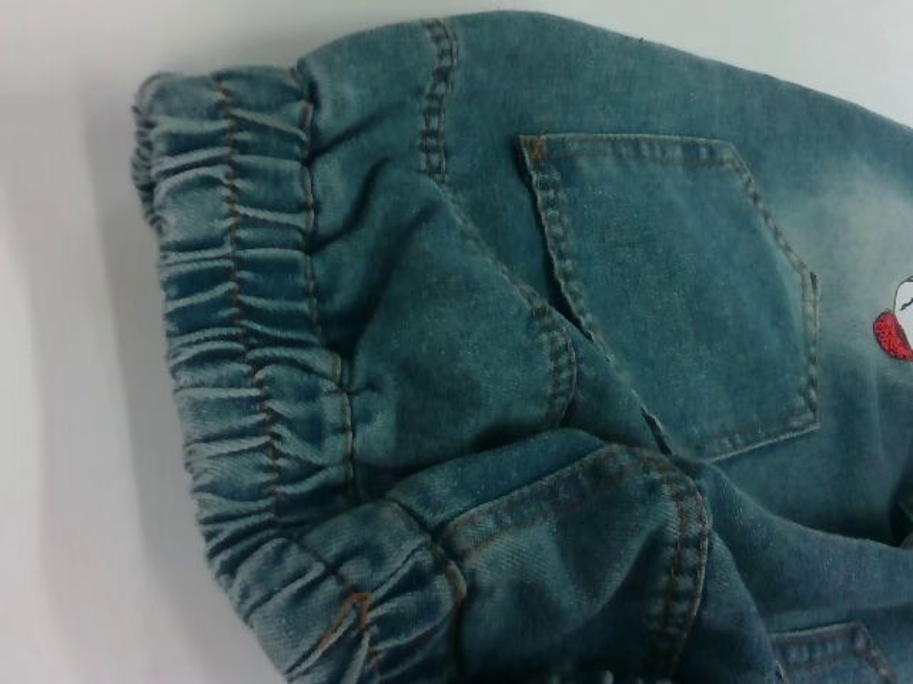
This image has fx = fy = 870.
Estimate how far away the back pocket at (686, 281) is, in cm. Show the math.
Physical size: about 11.3 cm
Opposite edges: (641, 136), (739, 451)
Size in the image = sqrt((739 - 641)^2 + (451 - 136)^2) = 330 px
Depth = focal length * physical size / size in the image = 870 * 11.3 / 330 = 29.8 cm
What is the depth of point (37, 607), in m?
0.176
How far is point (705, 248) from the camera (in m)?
0.306
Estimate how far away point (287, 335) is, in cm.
20.8
